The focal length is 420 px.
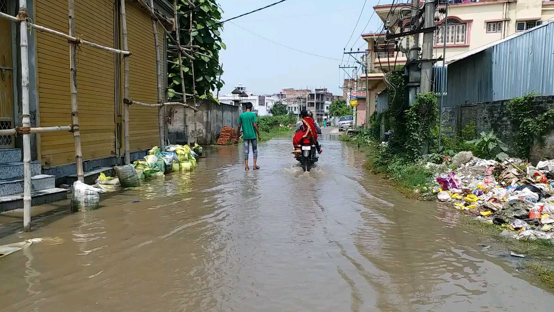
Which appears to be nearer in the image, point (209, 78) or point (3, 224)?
point (3, 224)

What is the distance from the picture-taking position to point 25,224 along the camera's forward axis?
521 centimetres

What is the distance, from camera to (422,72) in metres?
11.0

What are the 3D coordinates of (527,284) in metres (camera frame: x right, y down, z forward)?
(2.26, 1.16, 3.81)

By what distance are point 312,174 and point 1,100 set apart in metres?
7.05

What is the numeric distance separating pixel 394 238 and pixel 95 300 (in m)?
3.51

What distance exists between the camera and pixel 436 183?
27.9 ft

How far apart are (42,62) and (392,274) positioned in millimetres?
6842

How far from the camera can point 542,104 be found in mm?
8664

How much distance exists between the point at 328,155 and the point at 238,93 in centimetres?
1328

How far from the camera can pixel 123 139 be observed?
439 inches

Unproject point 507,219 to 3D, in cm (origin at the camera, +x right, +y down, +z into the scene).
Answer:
(324, 89, 595)

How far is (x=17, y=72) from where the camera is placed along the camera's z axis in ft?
23.4

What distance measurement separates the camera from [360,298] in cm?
357

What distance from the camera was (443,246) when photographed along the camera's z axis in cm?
500

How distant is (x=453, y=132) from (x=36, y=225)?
11.9 meters

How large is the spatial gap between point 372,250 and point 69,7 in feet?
19.2

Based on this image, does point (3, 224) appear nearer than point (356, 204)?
Yes

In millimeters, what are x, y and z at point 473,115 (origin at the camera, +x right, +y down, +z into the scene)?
(5581, -1151, 12000)

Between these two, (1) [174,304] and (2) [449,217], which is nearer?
(1) [174,304]

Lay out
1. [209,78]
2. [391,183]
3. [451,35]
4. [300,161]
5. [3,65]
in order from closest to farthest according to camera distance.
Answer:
1. [3,65]
2. [391,183]
3. [300,161]
4. [209,78]
5. [451,35]

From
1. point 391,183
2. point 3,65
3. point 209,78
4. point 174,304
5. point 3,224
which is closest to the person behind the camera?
point 174,304

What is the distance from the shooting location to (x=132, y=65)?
38.1 ft
